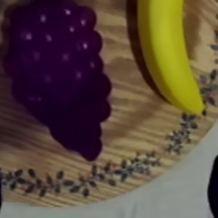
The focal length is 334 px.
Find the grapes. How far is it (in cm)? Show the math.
Location: (58, 74)
Edges: (8, 75), (101, 56)
Apparent size = √((101 − 8)² + (75 − 56)²) = 95 px
True size ≈ 6.2 cm
Distance = focal length × true size / apparent size = 334 × 6.2 / 95 = 21.8 cm
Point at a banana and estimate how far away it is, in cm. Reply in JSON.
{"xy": [175, 13], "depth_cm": 22.6}
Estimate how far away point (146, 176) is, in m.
0.284
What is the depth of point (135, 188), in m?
0.285
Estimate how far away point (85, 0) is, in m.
0.250
